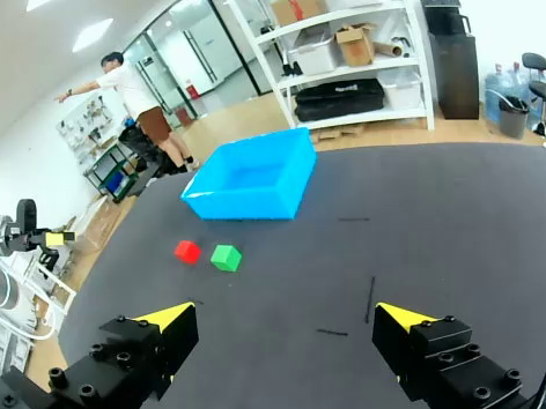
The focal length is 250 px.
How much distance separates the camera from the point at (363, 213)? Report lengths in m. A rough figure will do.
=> 0.34 metres
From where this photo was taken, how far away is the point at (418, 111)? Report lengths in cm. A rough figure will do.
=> 145 centimetres
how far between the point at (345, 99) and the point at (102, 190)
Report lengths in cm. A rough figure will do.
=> 399 centimetres
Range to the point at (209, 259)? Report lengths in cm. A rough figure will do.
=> 41 centimetres
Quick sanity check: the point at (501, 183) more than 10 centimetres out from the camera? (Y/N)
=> Y
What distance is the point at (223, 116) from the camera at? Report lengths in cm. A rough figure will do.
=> 350 centimetres
